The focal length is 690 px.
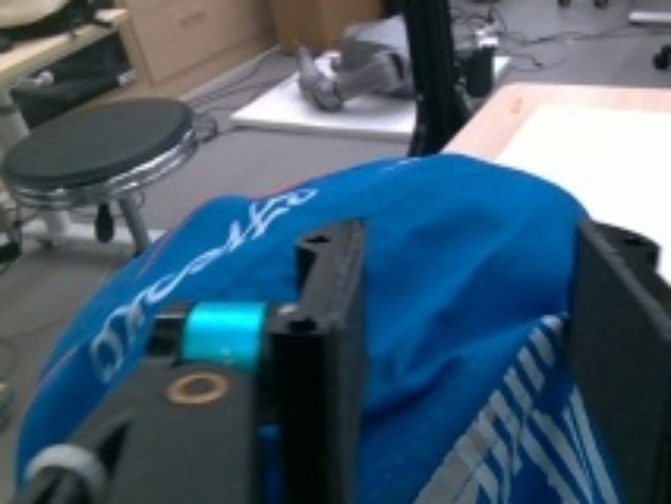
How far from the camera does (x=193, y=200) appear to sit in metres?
2.197

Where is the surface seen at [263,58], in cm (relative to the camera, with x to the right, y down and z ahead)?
(-33.8, -92.4, 330.0)

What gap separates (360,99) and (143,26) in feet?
3.273

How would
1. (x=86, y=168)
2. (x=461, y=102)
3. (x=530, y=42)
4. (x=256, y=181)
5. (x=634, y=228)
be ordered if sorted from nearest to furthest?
(x=634, y=228) → (x=86, y=168) → (x=461, y=102) → (x=256, y=181) → (x=530, y=42)

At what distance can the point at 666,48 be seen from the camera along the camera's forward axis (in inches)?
91.43

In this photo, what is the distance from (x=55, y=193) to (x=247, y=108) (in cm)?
170.0

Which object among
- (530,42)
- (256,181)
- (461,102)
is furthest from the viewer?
(530,42)

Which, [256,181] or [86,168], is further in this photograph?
[256,181]

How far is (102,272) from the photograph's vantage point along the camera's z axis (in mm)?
1938

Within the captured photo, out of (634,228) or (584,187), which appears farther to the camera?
(584,187)

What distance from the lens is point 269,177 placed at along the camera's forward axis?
222.0 cm

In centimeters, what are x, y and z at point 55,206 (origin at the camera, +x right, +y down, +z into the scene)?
(-42.3, -7.0, 108.6)

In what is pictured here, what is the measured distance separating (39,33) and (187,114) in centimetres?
55.7

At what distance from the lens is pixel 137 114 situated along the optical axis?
1.225 m

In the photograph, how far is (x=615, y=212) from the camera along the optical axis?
0.559 meters

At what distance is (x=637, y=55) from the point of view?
2.494m

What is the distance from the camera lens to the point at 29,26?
1515mm

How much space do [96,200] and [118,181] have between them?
0.046m

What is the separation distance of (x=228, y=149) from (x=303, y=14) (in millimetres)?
938

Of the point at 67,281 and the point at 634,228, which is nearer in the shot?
the point at 634,228

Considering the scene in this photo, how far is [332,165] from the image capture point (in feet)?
7.232

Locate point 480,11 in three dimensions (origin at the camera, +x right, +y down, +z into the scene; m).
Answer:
(0.715, -1.187, 3.299)

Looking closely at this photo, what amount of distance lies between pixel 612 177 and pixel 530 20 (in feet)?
8.986
